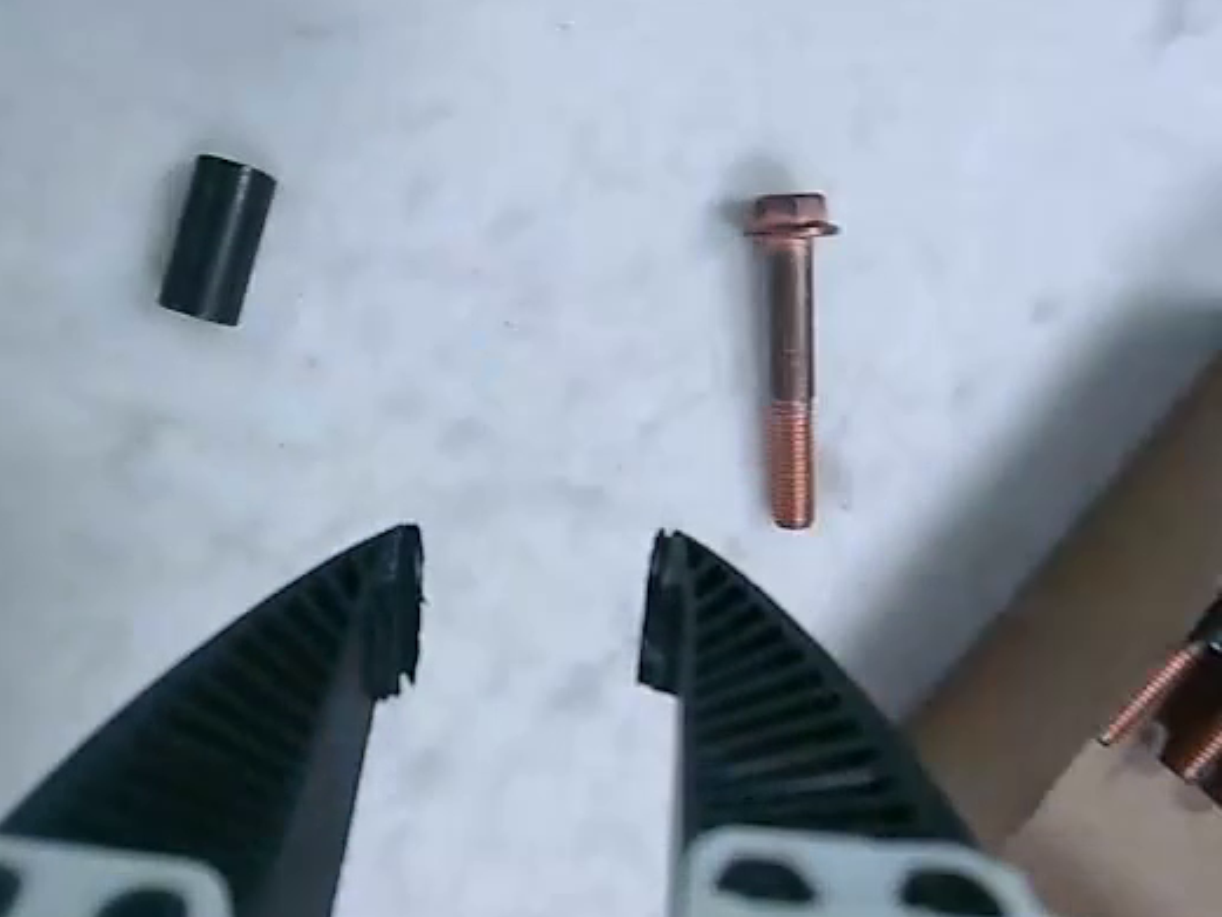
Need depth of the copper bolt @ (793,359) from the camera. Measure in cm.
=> 22.2 cm
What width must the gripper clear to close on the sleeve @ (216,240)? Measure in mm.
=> 16 mm
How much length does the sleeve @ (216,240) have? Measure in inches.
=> 1.3 in
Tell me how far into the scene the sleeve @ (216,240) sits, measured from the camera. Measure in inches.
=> 8.4 in
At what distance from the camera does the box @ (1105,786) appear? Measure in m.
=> 0.238 m
